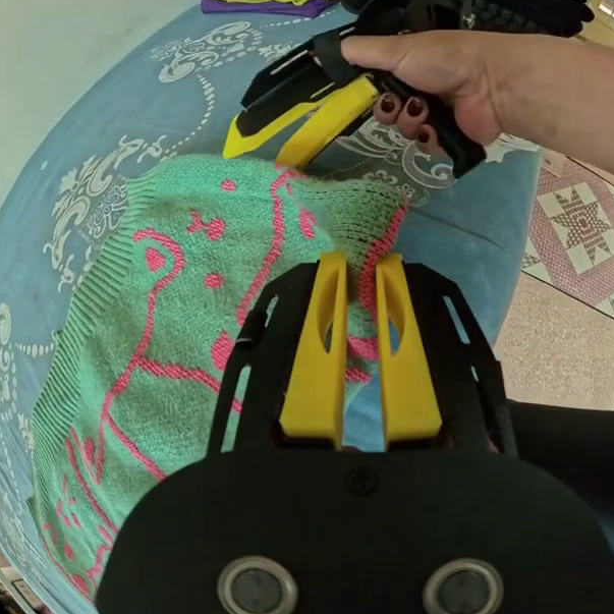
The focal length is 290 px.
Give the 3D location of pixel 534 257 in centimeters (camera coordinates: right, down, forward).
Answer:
(81.2, -15.9, 80.2)

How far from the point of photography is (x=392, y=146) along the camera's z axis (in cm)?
32.2

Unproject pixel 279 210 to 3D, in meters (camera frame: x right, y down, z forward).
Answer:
(-0.027, -0.089, 0.257)

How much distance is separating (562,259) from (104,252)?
4.278 feet

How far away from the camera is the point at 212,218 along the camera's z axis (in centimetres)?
28.7

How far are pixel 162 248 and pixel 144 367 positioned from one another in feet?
0.411

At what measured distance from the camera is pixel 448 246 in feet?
0.895

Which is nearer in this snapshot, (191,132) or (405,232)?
(405,232)

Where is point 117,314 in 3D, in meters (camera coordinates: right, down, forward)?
(-0.225, 0.015, 0.305)

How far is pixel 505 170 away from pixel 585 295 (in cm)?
90.8

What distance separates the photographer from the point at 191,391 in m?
0.239

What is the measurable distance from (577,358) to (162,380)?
1154mm

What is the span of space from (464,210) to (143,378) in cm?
38.8

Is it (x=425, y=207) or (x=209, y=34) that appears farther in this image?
(x=209, y=34)

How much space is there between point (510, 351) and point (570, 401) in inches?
12.05

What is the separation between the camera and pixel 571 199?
810 mm

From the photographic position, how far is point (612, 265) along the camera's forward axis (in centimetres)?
71.6

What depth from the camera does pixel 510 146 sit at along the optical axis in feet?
0.932

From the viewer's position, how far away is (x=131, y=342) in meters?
0.283

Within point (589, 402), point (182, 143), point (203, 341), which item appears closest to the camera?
point (203, 341)

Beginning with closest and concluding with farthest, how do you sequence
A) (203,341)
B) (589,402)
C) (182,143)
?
(203,341) → (182,143) → (589,402)

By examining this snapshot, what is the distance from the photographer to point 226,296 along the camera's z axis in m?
0.261
